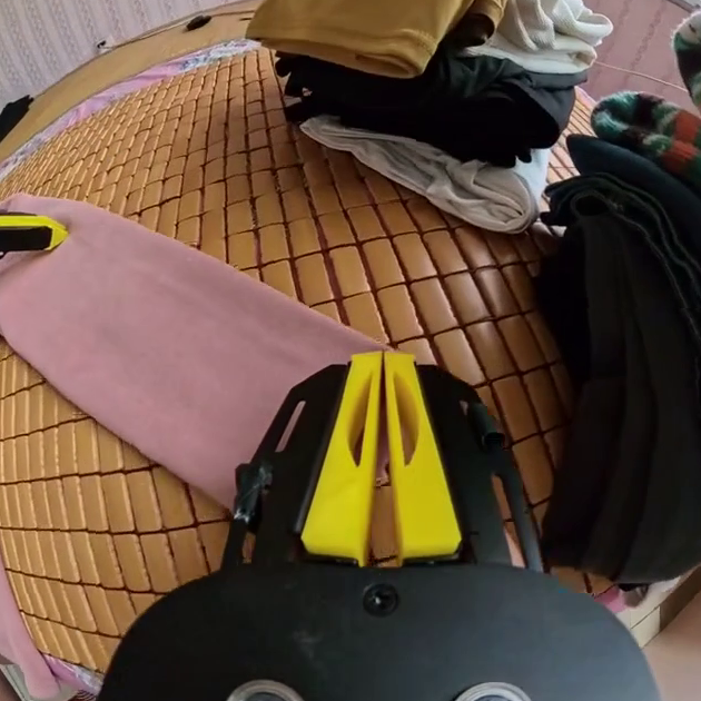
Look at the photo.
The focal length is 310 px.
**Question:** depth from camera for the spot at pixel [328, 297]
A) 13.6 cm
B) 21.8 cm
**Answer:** B

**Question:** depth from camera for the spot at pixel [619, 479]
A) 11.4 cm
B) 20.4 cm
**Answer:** A

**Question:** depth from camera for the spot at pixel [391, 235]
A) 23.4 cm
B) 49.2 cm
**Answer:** A

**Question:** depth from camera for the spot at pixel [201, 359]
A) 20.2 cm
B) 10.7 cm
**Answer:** A

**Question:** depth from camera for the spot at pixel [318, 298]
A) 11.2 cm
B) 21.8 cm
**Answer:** B

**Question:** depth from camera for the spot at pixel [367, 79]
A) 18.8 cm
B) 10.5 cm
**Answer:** A

